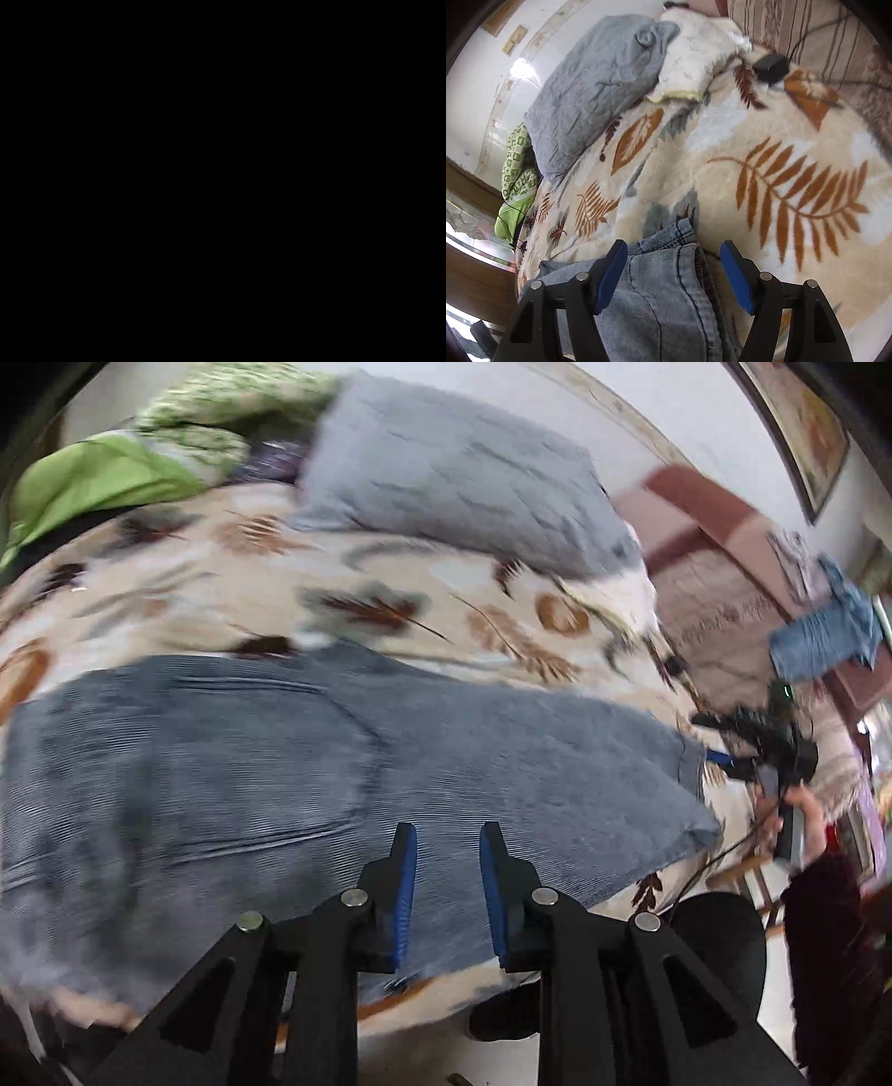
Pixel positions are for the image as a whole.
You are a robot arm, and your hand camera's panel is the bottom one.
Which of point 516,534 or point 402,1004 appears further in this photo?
point 516,534

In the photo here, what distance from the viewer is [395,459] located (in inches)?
14.81

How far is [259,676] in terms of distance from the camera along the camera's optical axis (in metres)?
0.199

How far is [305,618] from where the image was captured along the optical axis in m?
0.284

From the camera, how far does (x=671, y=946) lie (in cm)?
5.4

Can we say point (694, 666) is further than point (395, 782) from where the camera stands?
Yes

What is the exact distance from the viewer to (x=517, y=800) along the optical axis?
0.749 ft

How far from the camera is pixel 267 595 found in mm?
282

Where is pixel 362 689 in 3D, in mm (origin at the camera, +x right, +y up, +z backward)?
(-57, 39, -231)

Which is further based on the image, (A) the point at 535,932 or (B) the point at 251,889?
(B) the point at 251,889

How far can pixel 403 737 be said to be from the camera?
219mm

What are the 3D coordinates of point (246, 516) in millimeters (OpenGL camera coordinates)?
(-293, 339, -357)

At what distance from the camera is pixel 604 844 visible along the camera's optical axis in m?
0.242

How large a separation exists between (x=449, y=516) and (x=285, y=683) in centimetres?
41.1

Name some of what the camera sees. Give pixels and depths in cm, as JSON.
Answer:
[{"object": "leaf-patterned blanket", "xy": [391, 585], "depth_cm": 37.1}]

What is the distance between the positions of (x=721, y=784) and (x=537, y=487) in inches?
23.39

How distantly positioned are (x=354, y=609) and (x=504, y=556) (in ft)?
1.165

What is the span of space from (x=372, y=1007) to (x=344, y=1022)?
6.01 inches
